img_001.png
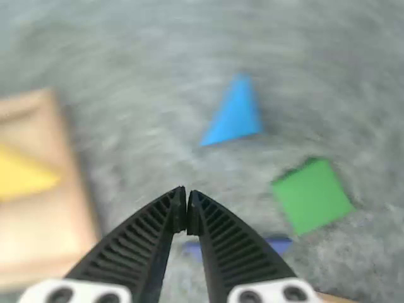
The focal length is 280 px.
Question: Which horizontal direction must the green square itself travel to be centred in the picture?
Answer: left

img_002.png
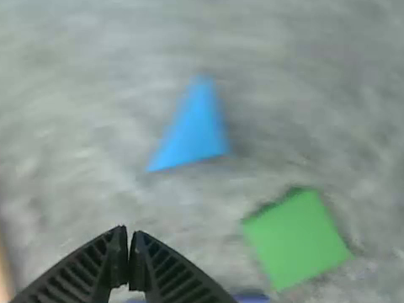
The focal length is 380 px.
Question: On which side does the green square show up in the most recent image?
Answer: right

